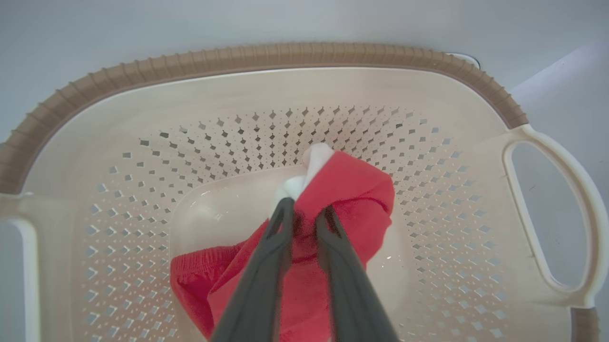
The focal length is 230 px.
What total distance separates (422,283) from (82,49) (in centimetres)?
28.2

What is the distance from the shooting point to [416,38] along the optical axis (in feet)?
0.416

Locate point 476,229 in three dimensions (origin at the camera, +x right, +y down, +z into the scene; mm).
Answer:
(122, 45, 162)

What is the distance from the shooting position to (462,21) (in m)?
0.117

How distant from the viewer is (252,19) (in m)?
0.103

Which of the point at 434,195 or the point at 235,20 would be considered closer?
the point at 235,20

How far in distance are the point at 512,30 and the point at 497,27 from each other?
0.013 m

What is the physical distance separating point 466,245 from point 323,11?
0.182 meters

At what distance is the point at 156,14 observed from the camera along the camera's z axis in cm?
9.4

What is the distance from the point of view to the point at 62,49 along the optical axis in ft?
0.330

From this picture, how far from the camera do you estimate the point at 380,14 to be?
10.8cm

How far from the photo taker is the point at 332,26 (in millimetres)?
112

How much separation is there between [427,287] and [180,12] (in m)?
0.255

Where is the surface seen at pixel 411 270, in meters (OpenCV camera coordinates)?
(0.101, 0.099, 0.216)

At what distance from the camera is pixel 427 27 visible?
0.119m

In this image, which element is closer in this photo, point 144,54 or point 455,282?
point 144,54

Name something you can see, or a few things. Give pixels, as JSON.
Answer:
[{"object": "basket", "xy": [266, 52]}, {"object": "clothes", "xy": [352, 190]}]

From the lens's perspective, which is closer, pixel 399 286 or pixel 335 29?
pixel 335 29
